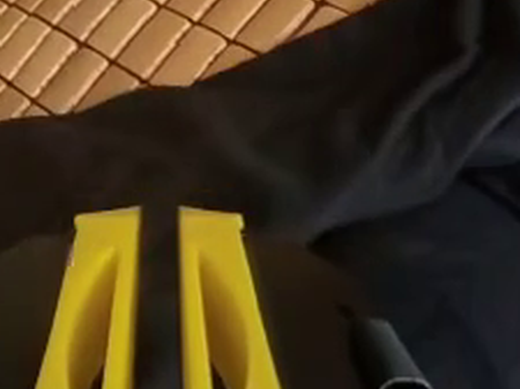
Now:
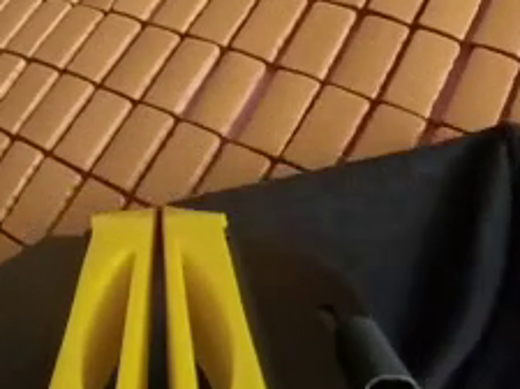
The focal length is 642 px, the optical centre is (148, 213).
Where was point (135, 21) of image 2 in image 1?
out of view
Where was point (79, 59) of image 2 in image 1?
out of view
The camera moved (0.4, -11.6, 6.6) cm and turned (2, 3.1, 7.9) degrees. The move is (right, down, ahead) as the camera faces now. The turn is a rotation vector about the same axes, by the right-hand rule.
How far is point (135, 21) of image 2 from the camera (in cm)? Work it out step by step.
In image 1: out of view, so can't triangulate
Depth ≈ 29.4 cm
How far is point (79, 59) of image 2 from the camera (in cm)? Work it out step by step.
In image 1: out of view, so can't triangulate
Depth ≈ 29.5 cm
